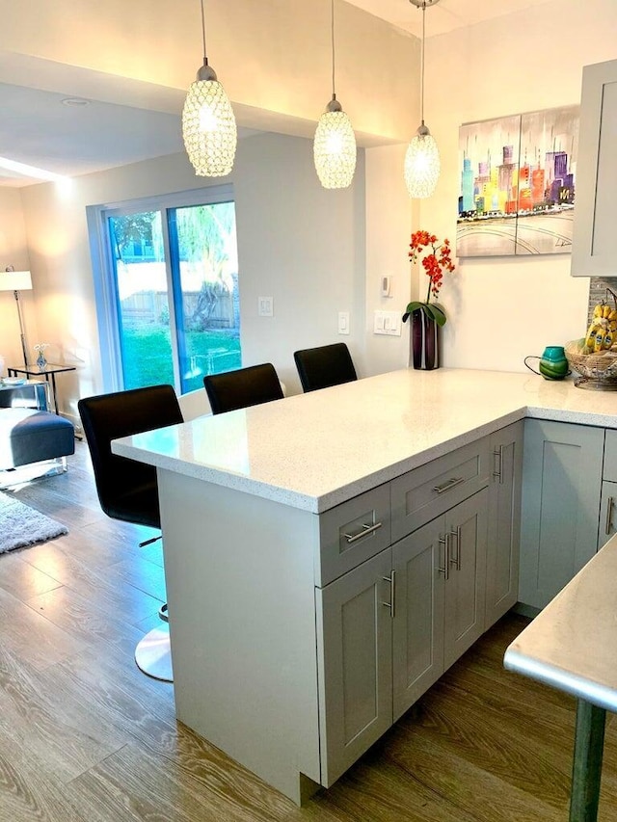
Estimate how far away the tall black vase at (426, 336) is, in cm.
310.5
